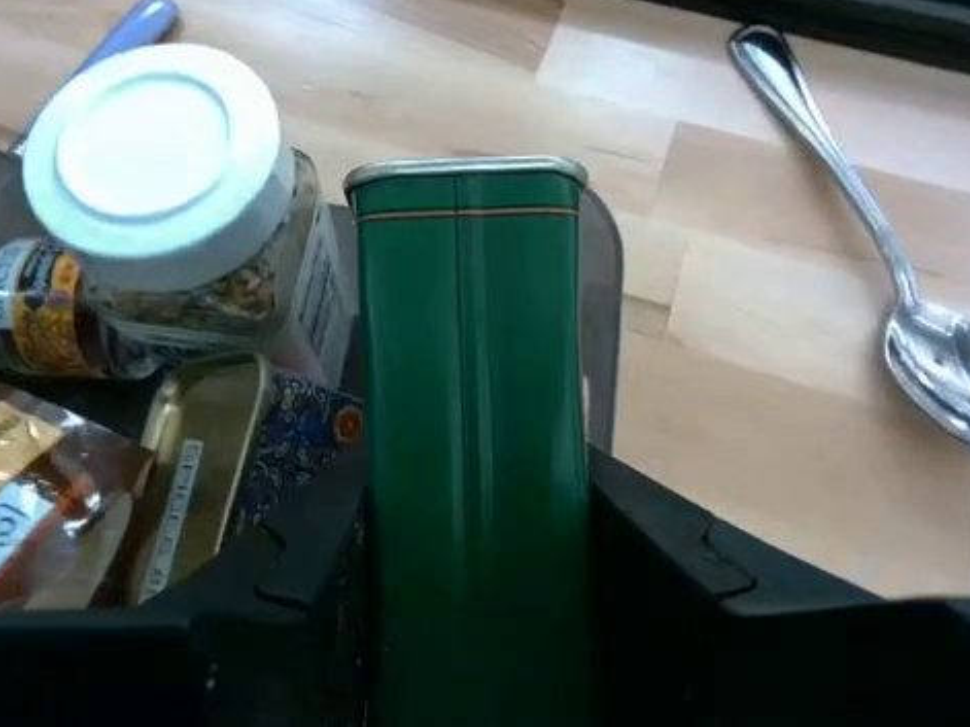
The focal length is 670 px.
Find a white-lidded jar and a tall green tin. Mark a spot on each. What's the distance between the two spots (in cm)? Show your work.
White-lidded jar: at (174, 194), depth ≈ 11.0 cm
Tall green tin: at (466, 219), depth ≈ 8.1 cm
Gap across the image ≈ 4.7 cm
Depth gap = 11.0 − 8.1 = 2.9 cm
Straight-line distance = √(gap across the image² + depth gap²) = √(4.7² + 2.9²) = 5.5 cm
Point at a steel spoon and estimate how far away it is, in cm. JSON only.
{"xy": [960, 369], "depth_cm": 19.4}
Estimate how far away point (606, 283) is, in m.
0.220
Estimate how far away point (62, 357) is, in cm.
18.4
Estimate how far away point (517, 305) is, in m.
0.081
